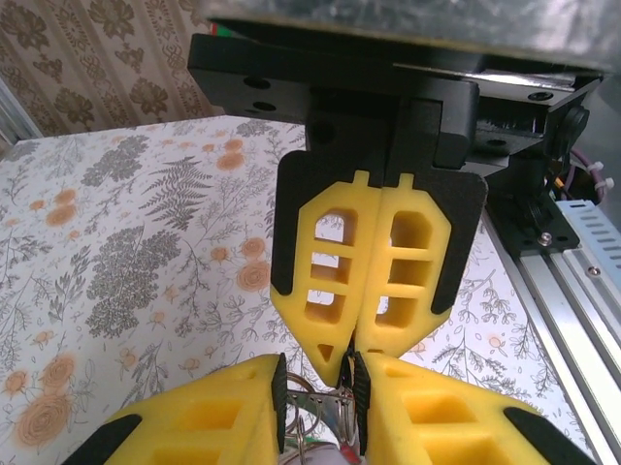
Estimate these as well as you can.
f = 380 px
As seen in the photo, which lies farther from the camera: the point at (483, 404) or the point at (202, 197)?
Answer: The point at (202, 197)
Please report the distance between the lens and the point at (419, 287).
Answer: Approx. 10.2 centimetres
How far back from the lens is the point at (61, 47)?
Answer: Approx. 60.7 centimetres
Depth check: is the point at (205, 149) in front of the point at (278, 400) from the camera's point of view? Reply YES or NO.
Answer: NO
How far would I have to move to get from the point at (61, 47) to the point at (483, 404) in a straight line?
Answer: Approx. 77.1 centimetres
